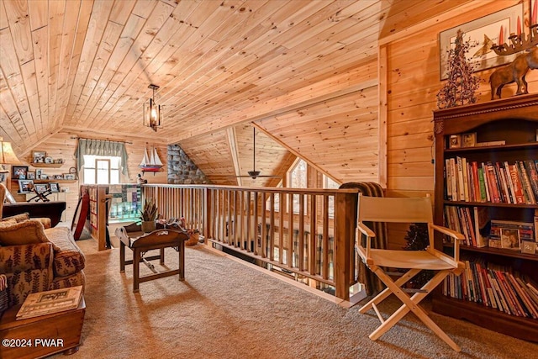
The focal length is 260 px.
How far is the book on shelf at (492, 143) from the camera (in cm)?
173.5
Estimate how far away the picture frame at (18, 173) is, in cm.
516.4
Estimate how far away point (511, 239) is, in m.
1.67
